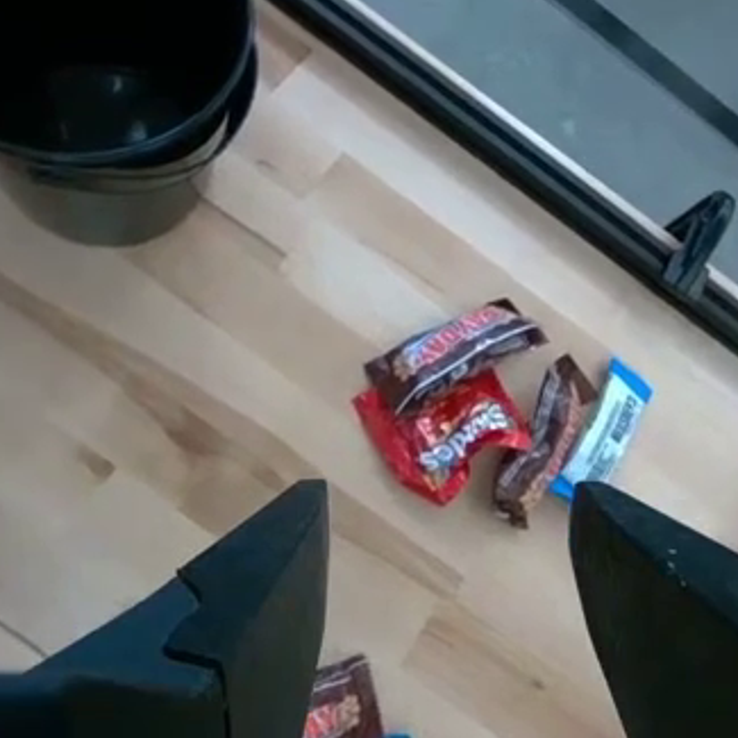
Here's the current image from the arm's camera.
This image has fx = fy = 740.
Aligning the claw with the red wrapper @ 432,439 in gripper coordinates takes 0.006 m to the right and 0.102 m down.
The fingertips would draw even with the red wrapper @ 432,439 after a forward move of 0.260 m.
